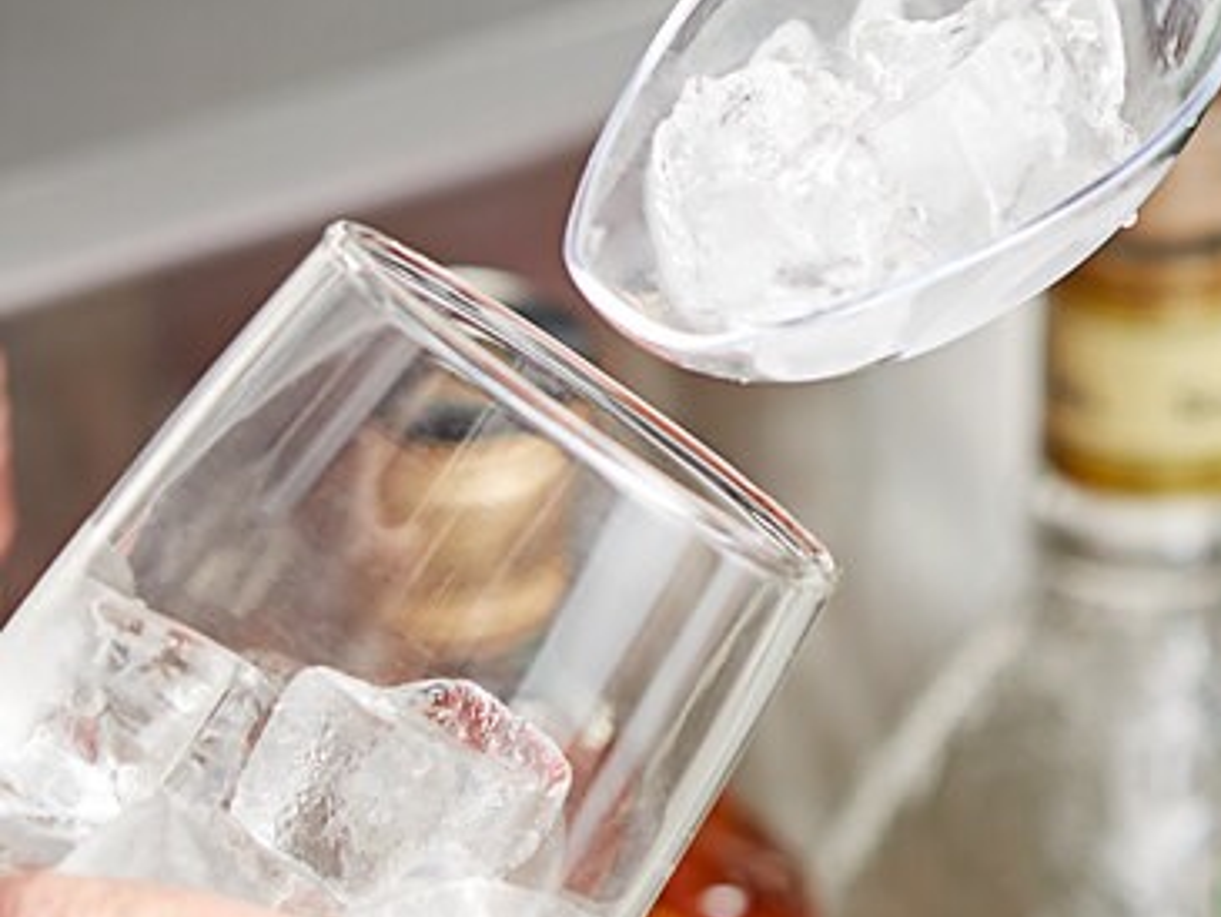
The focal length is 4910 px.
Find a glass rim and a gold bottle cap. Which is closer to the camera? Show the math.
Glass rim: pixel (573, 423), depth ≈ 53.2 cm
Gold bottle cap: pixel (1182, 322), depth ≈ 70.9 cm
Depths: 53.2 < 70.9
Closer: glass rim
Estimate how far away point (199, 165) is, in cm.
70.0
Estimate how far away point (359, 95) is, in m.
0.717
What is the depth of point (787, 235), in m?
0.556
